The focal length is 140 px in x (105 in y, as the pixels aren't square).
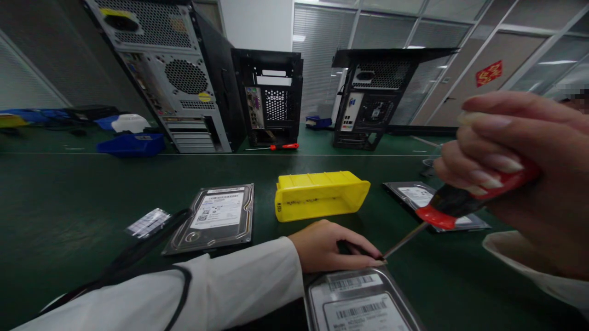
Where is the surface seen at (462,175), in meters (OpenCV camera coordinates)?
(0.106, 0.009, 0.093)

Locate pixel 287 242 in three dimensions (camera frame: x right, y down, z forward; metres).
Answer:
(-0.012, 0.120, 0.167)

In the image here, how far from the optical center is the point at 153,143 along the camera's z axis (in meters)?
0.454

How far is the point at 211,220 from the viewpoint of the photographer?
21.7 cm

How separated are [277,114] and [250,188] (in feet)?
1.133

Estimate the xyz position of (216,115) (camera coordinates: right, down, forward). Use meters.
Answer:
(-0.232, -0.186, 0.409)

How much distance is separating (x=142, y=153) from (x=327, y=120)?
32.88 inches

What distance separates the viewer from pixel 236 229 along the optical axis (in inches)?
8.04

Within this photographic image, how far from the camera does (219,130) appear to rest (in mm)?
439

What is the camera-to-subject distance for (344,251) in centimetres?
20.2

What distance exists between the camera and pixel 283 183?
0.226 m

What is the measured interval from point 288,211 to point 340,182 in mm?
117

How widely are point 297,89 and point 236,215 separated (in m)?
0.464

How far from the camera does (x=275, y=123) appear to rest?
0.505 meters

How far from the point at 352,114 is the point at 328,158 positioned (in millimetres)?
215

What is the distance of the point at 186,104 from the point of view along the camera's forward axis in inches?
14.93

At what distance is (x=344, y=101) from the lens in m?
0.470

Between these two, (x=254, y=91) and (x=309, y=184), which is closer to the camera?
(x=309, y=184)

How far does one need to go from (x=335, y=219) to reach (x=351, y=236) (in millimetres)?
79
